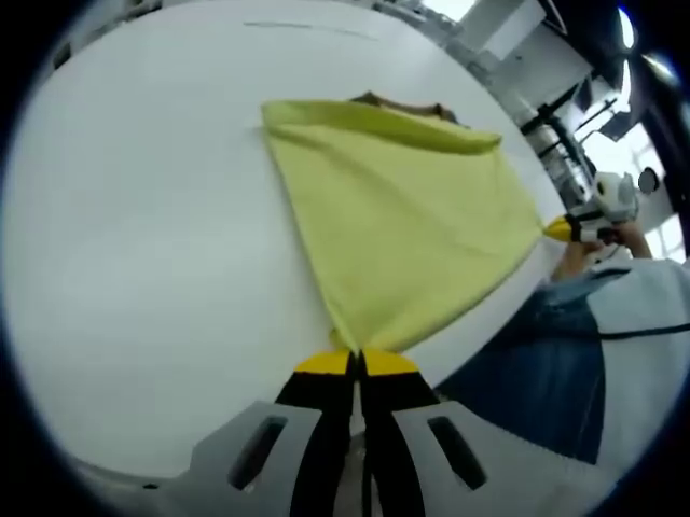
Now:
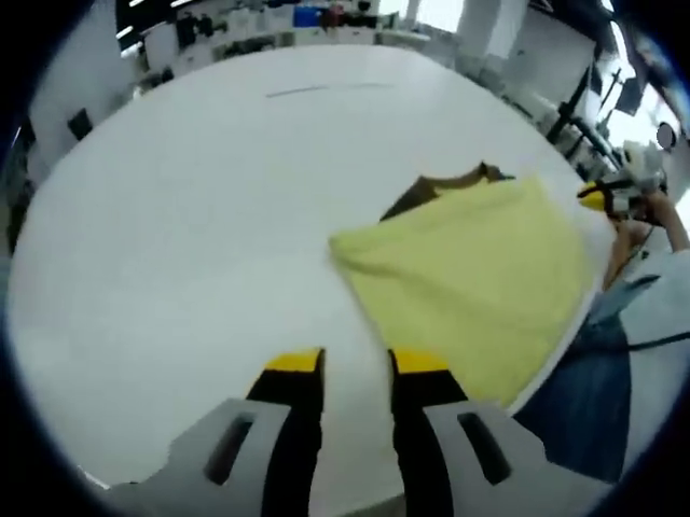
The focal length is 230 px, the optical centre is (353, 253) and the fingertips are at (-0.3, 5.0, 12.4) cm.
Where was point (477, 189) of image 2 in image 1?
[427, 119]
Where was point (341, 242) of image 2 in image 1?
[272, 110]
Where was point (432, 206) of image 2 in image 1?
[377, 110]
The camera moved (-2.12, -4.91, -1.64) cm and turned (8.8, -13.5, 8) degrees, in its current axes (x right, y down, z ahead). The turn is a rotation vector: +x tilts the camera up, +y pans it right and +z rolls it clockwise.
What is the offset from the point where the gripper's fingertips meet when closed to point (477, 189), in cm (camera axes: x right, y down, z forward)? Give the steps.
In image 1: (427, 119)
Lens distortion: too large to triangulate
Depth by eye ≈ 24.9 cm
Right of the camera ≈ 15.4 cm
Down from the camera ≈ -8.0 cm
From the fingertips = (right, down, depth) - fingertips = (15.4, -8.0, 24.9) - (-0.3, 5.0, 12.4) = (15.7, -13.0, 12.5) cm
Between the fingers? no
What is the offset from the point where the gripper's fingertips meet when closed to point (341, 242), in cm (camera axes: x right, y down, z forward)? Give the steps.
In image 1: (272, 110)
Lens distortion: too large to triangulate
Depth by eye ≈ 18.9 cm
Right of the camera = (x - centre x) * depth / focal length = (341 - 353) * 18.9 / 230 = -1.0 cm
Down from the camera = (y - centre y) * depth / focal length = (242 - 253) * 18.9 / 230 = -0.9 cm
From the fingertips = (right, down, depth) - fingertips = (-1.0, -0.9, 18.9) - (-0.3, 5.0, 12.4) = (-0.7, -5.9, 6.5) cm
Between the fingers? no
